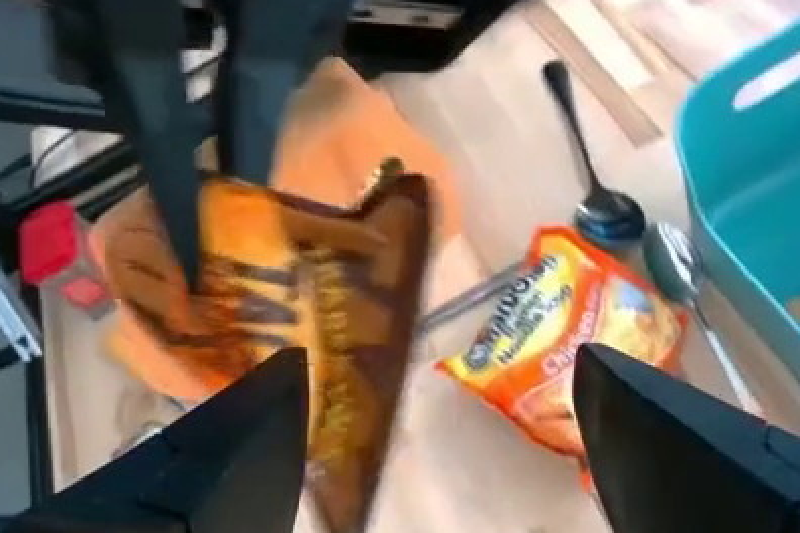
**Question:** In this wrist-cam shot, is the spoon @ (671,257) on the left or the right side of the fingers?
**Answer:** I'd say right.

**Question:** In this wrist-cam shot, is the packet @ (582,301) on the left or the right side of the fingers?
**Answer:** I'd say right.

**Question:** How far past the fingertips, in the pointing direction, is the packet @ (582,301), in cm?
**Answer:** About 27.5 cm.

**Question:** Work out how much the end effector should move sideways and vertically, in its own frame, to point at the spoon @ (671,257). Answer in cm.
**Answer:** Move 16.7 cm to the right and 8.5 cm down.

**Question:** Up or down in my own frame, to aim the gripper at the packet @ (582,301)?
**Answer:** You'd move down.

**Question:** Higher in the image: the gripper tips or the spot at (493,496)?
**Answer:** In the image, the gripper tips appear higher than the spot at (493,496).

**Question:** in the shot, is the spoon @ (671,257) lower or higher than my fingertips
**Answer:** In the shot, the spoon @ (671,257) appears higher than the fingertips.

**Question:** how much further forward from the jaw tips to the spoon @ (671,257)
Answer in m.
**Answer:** Estimated 0.301 m.

